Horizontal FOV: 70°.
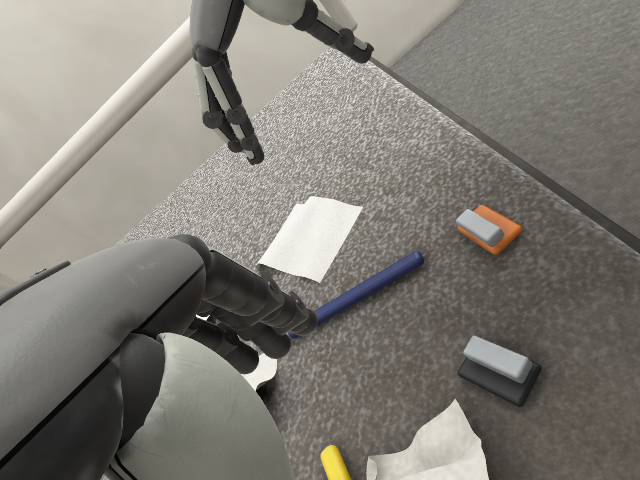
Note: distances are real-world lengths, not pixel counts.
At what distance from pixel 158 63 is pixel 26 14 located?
1.37m

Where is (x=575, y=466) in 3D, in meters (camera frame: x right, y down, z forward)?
(0.128, 0.113, 0.229)

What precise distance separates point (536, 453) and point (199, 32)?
29.8cm

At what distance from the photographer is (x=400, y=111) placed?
1.721ft

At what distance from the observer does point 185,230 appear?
71.9cm

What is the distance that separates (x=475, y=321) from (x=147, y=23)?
204.1cm

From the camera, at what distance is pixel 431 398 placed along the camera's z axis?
298mm

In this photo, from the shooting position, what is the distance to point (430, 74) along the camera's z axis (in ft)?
6.53

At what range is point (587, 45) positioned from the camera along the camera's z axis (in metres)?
1.49

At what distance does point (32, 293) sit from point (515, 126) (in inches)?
63.30

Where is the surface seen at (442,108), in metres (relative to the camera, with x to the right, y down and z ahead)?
(0.149, -0.160, 0.559)

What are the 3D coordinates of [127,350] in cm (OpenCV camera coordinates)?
(-3.0, 1.7, 7.2)

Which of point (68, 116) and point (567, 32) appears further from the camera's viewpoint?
point (68, 116)

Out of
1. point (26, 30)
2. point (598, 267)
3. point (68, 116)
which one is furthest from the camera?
point (68, 116)

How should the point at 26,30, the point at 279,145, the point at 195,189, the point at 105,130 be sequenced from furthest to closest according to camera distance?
1. the point at 26,30
2. the point at 105,130
3. the point at 195,189
4. the point at 279,145

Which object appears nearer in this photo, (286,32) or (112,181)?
(286,32)

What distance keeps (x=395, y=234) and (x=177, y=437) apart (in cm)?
35.4

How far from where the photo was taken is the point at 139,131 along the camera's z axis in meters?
2.15

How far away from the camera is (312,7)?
27.4cm

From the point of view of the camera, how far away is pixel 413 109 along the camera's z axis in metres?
0.51

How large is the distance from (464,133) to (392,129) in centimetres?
9.9

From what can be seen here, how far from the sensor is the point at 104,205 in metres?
2.30
